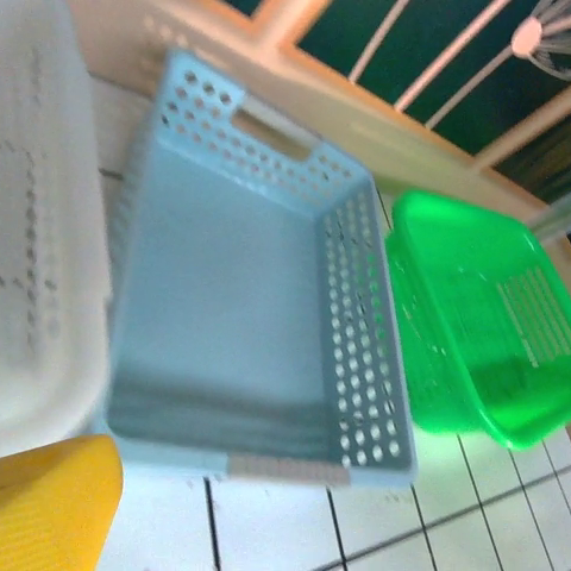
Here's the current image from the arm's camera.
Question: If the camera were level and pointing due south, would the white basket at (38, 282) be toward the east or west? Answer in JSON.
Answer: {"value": "east"}

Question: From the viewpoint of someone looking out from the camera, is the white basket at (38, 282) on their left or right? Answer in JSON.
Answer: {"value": "left"}

